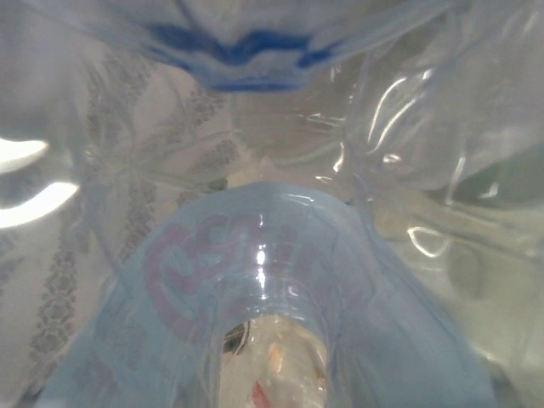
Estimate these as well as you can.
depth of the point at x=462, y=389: 6 centimeters
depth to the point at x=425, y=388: 6 centimeters
